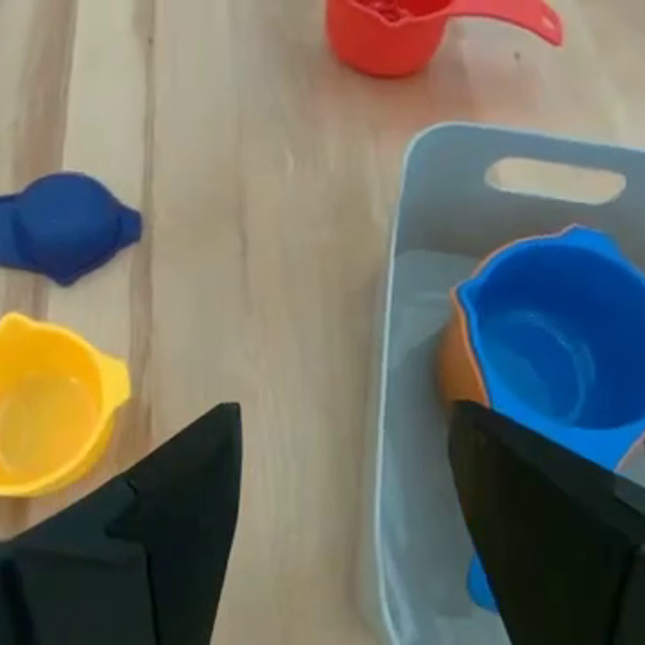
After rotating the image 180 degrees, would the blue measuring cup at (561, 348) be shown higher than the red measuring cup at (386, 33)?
yes
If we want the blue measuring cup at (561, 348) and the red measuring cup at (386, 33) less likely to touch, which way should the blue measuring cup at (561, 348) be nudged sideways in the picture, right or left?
right
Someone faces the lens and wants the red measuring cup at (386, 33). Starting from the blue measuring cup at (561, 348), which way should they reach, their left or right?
right
